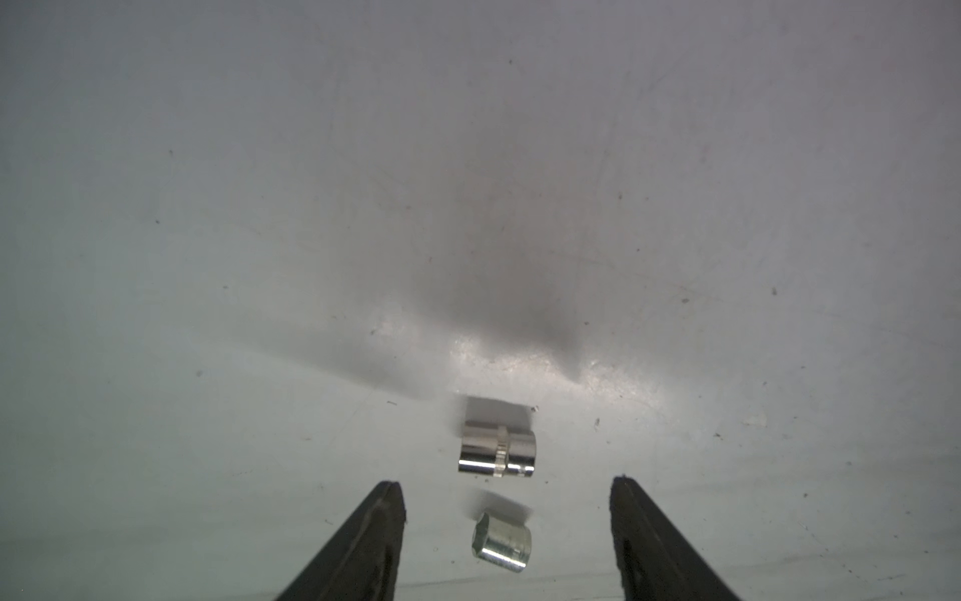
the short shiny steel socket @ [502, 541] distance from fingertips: 5.6 cm.
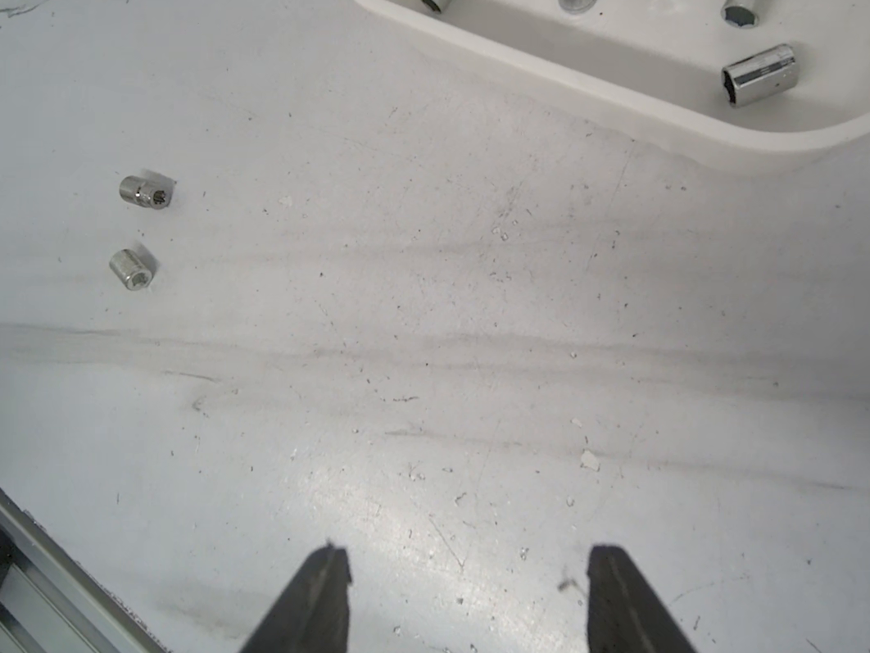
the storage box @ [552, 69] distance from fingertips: 16.2 cm.
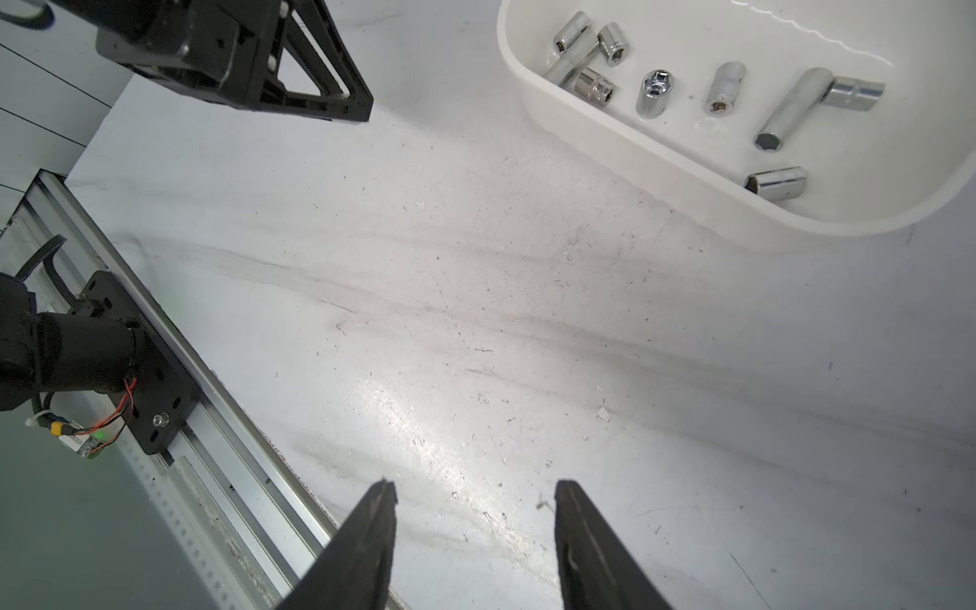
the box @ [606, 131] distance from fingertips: 18.8 cm.
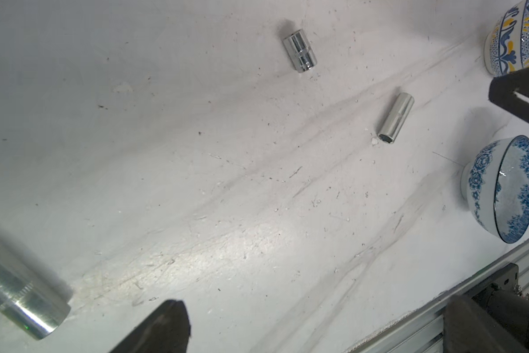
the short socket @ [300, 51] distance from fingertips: 17.2 cm.
